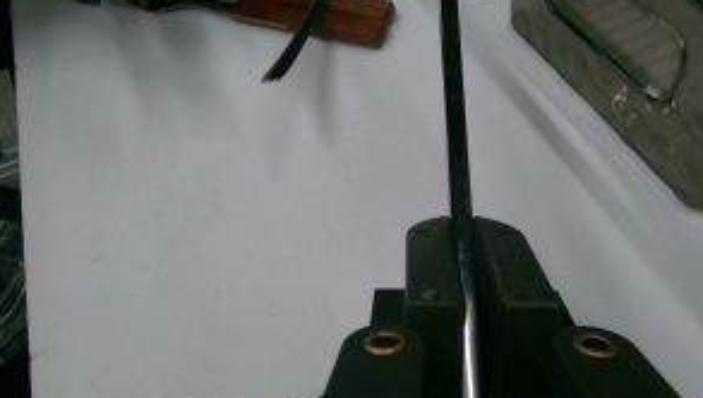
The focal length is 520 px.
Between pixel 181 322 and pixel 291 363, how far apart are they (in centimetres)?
5.1

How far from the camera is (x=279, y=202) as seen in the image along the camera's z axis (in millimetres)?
240

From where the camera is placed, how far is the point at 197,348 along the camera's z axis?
20.5cm

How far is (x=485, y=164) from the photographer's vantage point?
0.751 ft

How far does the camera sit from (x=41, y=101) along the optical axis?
0.317 metres

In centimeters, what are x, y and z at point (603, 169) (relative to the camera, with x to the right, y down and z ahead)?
(10.8, -1.3, 21.5)

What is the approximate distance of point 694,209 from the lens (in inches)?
7.66

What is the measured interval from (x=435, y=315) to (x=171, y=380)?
0.158 metres

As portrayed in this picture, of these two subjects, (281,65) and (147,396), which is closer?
(147,396)

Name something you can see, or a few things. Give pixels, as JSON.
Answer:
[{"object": "straw", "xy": [452, 113]}]

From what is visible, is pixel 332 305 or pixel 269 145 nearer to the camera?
pixel 332 305

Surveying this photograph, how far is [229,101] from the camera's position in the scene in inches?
11.32

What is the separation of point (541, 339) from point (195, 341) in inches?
6.55

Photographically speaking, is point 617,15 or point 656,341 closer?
point 656,341

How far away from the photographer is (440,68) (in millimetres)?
272

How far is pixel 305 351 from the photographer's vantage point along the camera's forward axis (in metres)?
0.195

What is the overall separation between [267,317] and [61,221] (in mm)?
121

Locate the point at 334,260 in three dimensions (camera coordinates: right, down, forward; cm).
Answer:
(-0.6, 2.5, 21.6)
